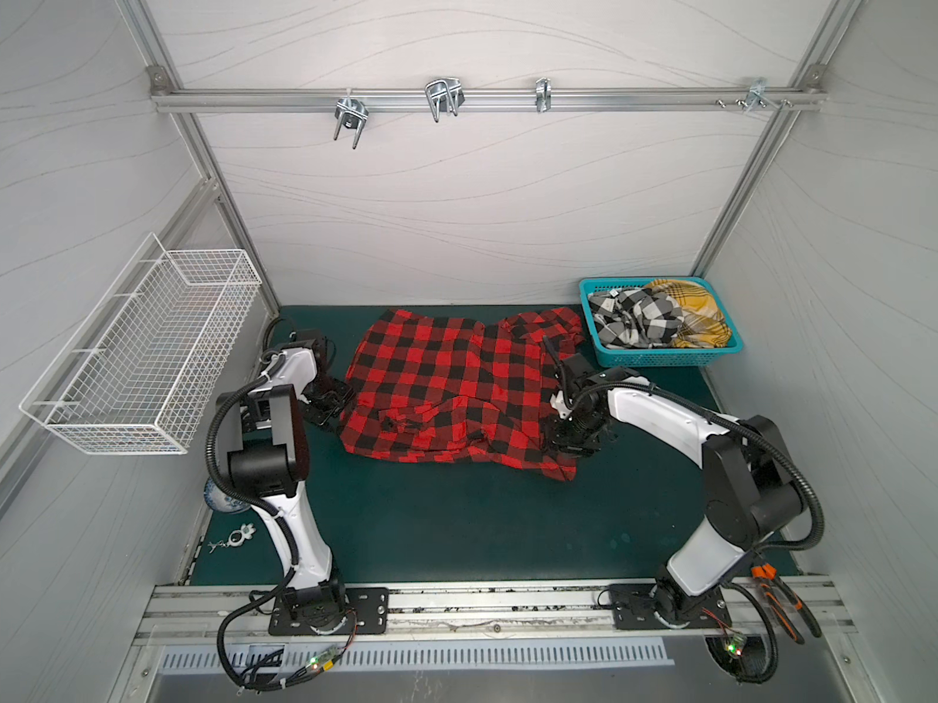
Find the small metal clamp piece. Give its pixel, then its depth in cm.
(236, 538), 81.8 cm
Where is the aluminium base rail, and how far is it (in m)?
(175, 614), 0.760 m
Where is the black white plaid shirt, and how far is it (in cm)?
(623, 317), 112.6 cm
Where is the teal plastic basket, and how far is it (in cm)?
(617, 357), 105.6 cm
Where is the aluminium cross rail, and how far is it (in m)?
(160, 99), 0.787 m
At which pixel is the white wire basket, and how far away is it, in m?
(141, 368), 0.701 m
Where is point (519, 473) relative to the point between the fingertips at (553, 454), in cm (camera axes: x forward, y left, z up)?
1.8, 6.8, -4.3
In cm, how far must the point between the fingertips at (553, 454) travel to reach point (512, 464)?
9.3
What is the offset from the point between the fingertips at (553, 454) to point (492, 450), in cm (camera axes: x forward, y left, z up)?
2.4, 12.6, 0.3
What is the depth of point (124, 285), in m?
0.714
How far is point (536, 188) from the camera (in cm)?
98.8
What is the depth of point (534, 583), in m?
0.786
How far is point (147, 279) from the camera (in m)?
0.729
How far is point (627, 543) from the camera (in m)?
0.834
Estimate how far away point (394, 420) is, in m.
0.966
